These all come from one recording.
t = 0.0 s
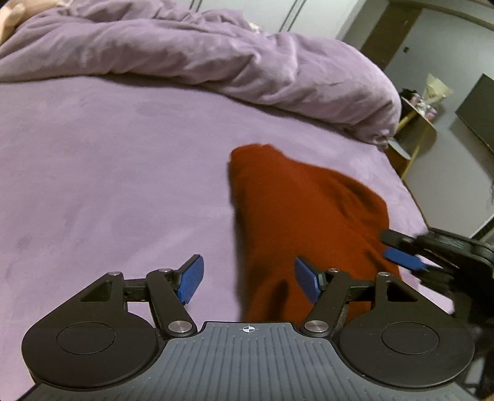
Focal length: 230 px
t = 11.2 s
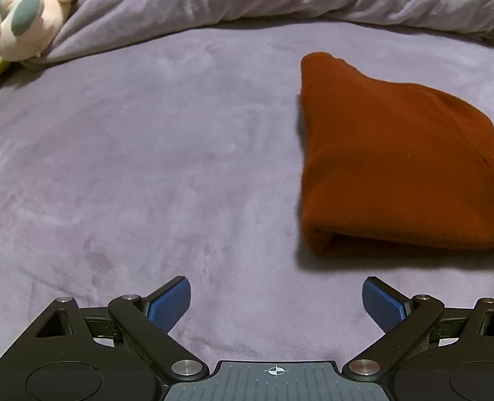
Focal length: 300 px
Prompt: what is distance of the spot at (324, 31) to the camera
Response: Approx. 517 mm.

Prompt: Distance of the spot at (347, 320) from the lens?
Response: Approx. 200 mm.

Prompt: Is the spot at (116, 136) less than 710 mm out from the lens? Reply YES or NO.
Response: YES.

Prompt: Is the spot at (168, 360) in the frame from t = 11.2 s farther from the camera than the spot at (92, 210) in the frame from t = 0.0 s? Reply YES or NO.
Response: NO.

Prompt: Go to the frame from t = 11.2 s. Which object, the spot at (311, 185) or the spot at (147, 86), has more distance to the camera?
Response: The spot at (147, 86).

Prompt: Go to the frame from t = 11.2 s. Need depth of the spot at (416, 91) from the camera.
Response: Approx. 301 mm.

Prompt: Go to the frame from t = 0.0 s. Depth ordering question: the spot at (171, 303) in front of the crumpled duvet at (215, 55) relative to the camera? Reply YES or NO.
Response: YES.

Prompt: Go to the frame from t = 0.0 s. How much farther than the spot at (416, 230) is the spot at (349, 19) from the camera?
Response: Approx. 961 mm.

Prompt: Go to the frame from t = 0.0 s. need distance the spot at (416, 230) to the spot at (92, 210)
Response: Approx. 608 mm.

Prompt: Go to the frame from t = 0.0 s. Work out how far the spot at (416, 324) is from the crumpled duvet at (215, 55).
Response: Approx. 523 mm.

